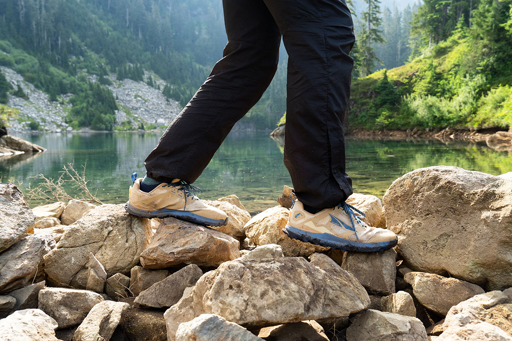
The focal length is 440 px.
Prompt: Distance of the gray rock at (100, 241) from the lens?
A) 121.1 cm
B) 43.4 cm
C) 72.5 cm
Response: A

Prompt: Find the distance between the rubber outsole at (337, 241) and the camera.
A) 56.0 cm
B) 28.4 cm
C) 110.7 cm
Response: C

Prompt: how long the hiking shoe at (338, 229) is?
A) 84.8 cm
B) 147.5 cm
C) 28.1 cm
D) 48.8 cm
Response: C

Prompt: is the hiking shoe at (338, 229) thinner than 5 cm across
A) No
B) Yes
Response: A

Prompt: How long is the rubber outsole at (337, 241) from one end to the other?
A) 15.8 cm
B) 93.0 cm
C) 28.5 cm
D) 51.5 cm
Response: C

